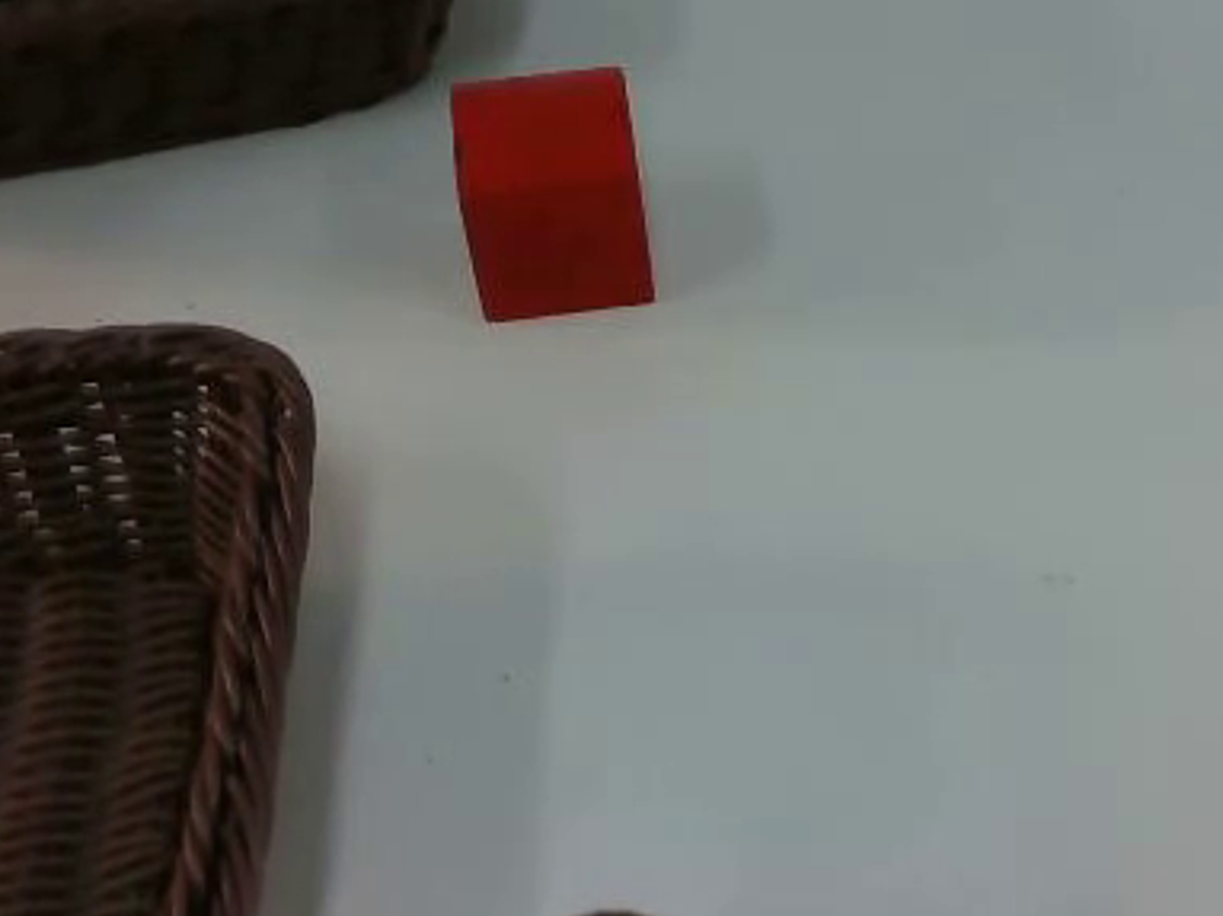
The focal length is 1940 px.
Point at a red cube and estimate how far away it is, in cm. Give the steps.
Position in the image: (544, 142)
Endpoints: (536, 78), (565, 309)
Span in the image = √((565 − 536)² + (309 − 78)²) = 233 px
Real span ≈ 6.5 cm
Distance from the camera = focal length × real span ÷ span in the image = 1940 × 6.5 ÷ 233 = 54.1 cm
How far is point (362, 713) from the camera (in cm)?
47.2
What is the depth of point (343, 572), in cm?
50.1
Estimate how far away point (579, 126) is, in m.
0.537
